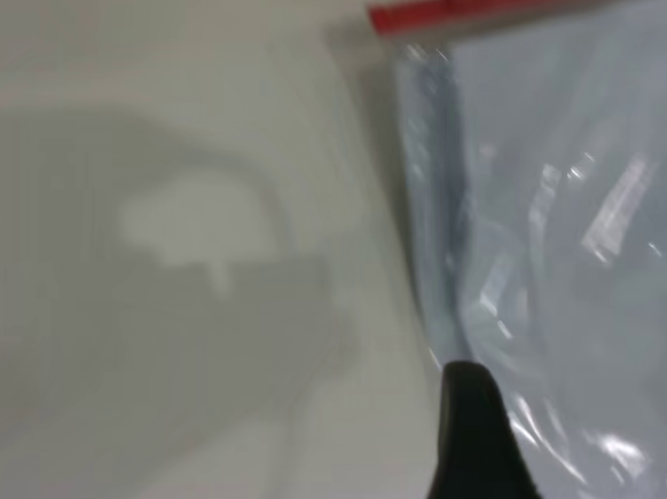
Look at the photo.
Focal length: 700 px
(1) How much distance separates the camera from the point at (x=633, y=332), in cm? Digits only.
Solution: 33.2
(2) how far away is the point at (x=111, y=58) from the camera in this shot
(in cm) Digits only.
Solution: 24.7
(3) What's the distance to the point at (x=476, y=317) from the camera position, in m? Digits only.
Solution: 0.301
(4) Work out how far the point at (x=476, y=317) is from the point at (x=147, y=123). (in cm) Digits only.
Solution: 15.6
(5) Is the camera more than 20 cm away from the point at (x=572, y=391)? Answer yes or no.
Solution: yes
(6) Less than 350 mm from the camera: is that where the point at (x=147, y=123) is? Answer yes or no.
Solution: yes
